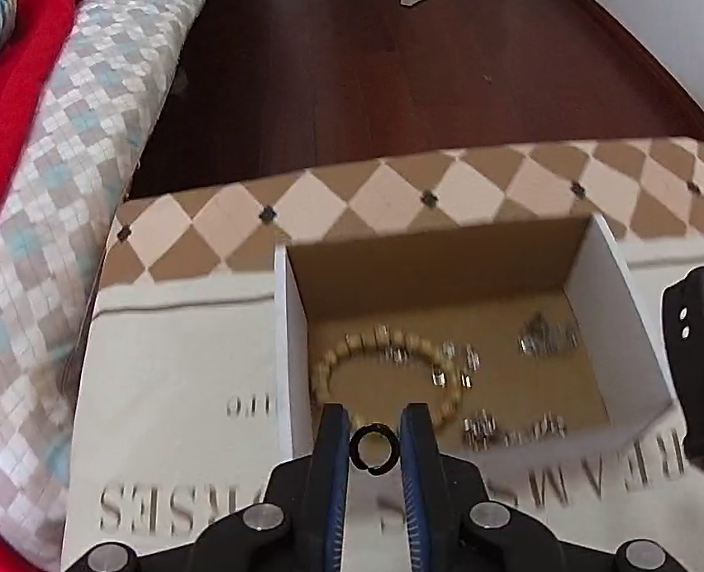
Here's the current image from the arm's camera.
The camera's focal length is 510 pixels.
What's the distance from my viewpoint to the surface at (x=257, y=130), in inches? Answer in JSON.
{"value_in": 46.3}

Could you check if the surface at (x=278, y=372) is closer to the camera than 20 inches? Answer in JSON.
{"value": true}

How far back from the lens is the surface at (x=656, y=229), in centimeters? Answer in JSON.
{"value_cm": 34.1}

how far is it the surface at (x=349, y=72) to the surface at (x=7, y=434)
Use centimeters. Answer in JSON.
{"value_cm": 125.0}

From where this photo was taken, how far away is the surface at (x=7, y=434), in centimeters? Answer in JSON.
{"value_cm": 28.3}

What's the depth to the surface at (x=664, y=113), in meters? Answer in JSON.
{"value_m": 1.155}

